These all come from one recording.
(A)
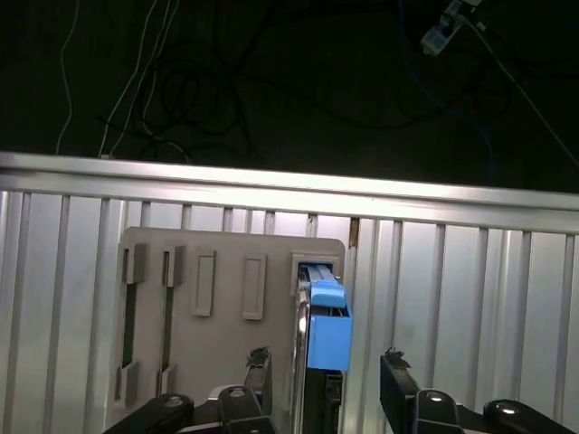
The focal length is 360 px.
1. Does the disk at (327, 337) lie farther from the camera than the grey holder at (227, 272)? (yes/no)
No
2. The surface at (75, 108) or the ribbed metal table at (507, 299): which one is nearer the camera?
The ribbed metal table at (507, 299)
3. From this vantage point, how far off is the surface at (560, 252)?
12.9in
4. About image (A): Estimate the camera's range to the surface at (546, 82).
44.8in
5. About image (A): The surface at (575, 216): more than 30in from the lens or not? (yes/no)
No
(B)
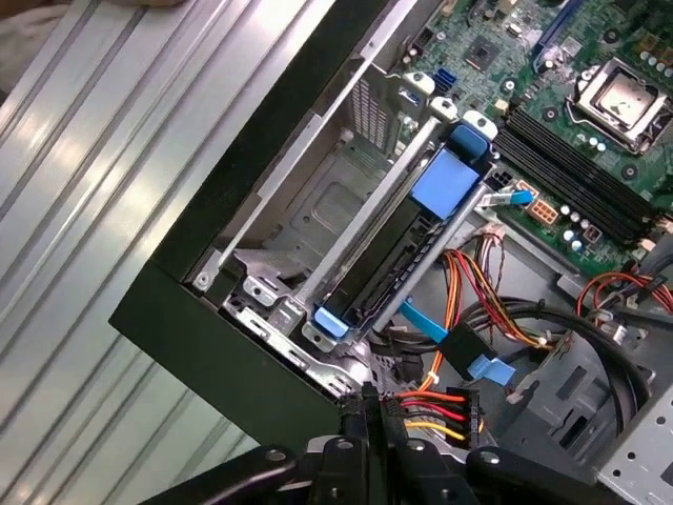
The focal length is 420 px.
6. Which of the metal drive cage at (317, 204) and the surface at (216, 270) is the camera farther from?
The metal drive cage at (317, 204)
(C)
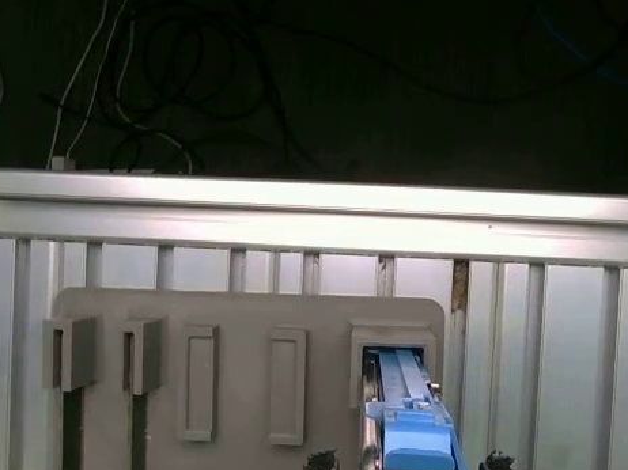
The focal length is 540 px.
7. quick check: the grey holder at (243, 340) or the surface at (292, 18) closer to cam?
The grey holder at (243, 340)
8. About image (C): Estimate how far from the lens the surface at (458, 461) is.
5.0in
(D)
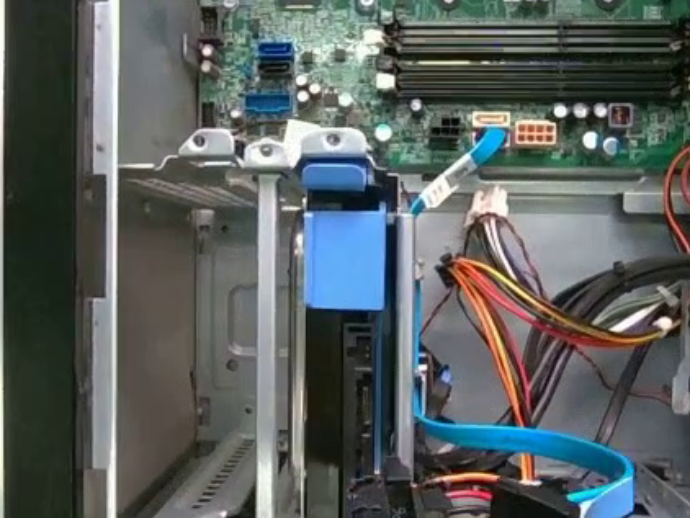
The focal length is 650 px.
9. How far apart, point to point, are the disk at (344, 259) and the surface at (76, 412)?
3.1in
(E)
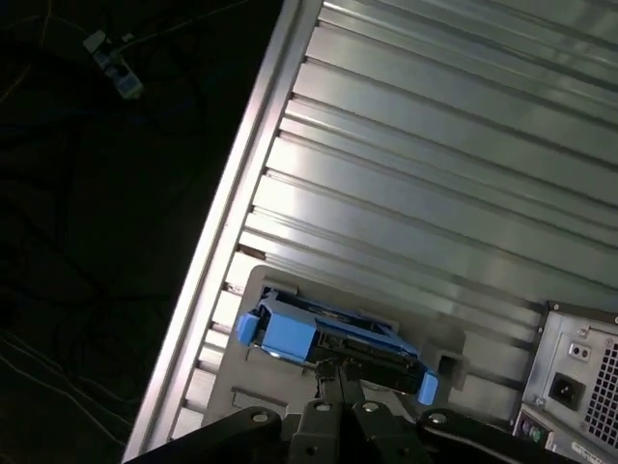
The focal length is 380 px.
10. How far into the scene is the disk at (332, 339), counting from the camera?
8.6in
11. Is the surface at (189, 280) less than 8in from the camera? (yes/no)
No
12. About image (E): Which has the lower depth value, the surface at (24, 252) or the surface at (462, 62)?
The surface at (462, 62)
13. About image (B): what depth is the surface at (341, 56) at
7.1in
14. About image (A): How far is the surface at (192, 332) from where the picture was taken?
13.0in
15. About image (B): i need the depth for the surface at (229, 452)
14.4in
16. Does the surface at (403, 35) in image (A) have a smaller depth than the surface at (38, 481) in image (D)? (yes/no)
No
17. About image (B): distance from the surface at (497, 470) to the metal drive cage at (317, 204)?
10.8in
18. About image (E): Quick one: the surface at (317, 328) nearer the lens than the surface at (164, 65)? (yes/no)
Yes
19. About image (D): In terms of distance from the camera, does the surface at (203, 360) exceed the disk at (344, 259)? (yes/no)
Yes
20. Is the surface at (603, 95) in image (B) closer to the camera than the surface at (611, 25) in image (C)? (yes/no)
Yes
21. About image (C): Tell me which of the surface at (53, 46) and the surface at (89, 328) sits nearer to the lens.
The surface at (89, 328)
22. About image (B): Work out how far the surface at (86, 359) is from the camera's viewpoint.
14.8in
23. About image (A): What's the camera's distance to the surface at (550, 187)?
44.8in
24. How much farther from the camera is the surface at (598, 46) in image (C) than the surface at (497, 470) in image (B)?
37.8in
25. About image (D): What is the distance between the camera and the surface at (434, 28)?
12.2in
